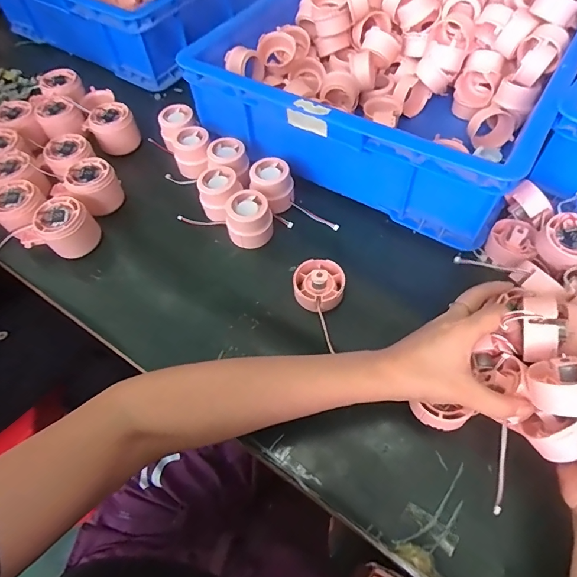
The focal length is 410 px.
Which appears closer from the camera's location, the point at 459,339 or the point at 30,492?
the point at 30,492

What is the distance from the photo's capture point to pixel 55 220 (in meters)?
0.465

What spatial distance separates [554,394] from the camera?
11.38 inches

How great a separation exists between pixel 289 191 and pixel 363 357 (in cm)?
24.9

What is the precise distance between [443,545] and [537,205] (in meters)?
0.347

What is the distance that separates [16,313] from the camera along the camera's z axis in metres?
0.598

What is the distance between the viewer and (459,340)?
0.332 m

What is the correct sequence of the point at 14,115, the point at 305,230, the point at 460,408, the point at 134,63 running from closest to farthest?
1. the point at 460,408
2. the point at 305,230
3. the point at 14,115
4. the point at 134,63

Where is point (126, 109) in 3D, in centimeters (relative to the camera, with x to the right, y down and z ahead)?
(-22.2, -24.7, 56.6)

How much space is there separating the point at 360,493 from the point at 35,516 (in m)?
0.238

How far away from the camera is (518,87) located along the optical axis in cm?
51.6

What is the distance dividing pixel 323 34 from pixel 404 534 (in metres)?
0.609

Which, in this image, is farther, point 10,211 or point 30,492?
point 10,211

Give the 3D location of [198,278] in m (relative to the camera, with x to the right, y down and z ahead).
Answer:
(-0.107, -0.012, 0.488)

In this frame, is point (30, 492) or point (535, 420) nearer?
point (30, 492)

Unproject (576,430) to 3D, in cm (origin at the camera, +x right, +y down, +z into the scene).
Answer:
(20.3, 10.0, 29.0)

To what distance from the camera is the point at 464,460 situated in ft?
1.167

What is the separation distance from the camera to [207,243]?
507mm

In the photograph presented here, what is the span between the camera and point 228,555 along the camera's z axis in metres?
0.435

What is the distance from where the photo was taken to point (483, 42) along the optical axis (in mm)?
551

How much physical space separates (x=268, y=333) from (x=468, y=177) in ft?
0.817

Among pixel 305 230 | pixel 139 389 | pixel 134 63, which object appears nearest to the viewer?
pixel 139 389

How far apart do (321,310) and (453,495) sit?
203mm
